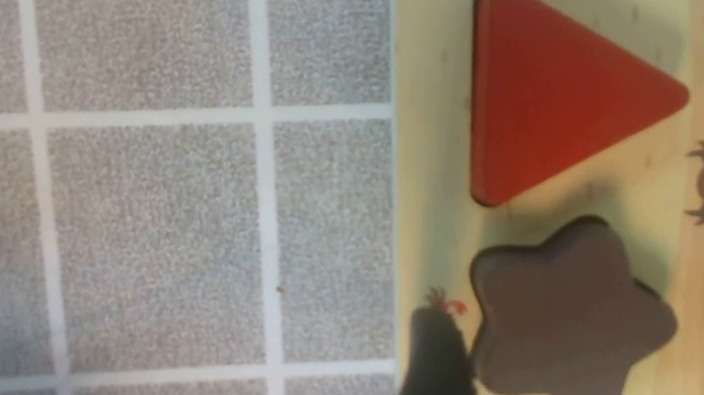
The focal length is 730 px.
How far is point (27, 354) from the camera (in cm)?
13.5
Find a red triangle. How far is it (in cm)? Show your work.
Location: (559, 92)
Edges: (474, 94), (688, 99)
Apparent size = sqrt((688 - 474)^2 + (99 - 94)^2) = 214 px
True size: about 3.5 cm
Depth = focal length * true size / apparent size = 730 * 3.5 / 214 = 11.9 cm
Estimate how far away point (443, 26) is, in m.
0.122
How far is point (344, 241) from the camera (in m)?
0.134
